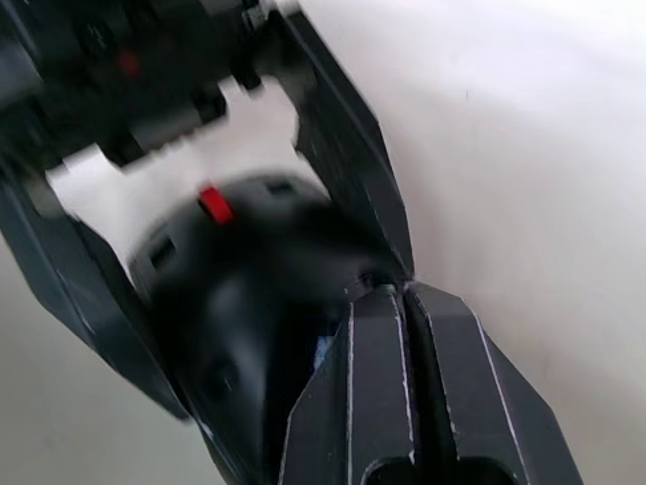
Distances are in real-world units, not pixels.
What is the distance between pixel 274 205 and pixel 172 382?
0.050 metres

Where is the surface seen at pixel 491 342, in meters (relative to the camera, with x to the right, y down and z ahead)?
(0.024, 0.014, 0.072)

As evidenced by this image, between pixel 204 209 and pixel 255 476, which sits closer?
pixel 255 476

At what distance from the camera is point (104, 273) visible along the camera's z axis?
11.0cm

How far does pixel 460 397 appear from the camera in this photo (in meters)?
0.061

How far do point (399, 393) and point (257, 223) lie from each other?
0.075 m

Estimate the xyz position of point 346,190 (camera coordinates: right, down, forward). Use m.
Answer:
(0.006, -0.014, 0.136)

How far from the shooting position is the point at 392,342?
7.0 cm

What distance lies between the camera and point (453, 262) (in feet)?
0.483

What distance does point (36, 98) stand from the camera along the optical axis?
0.112 m

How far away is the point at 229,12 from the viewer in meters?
0.129

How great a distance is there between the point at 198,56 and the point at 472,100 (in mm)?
104

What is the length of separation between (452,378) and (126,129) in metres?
0.104

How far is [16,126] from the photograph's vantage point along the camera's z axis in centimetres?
11.2

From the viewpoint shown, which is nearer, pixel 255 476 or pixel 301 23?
pixel 255 476

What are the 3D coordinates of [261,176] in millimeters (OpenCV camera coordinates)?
(-17, -19, 152)

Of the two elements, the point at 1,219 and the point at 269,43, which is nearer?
the point at 1,219

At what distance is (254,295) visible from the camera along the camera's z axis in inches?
4.52

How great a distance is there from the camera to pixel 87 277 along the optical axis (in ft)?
0.354

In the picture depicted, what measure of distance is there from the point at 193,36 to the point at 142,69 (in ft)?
0.046

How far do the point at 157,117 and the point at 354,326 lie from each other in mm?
87
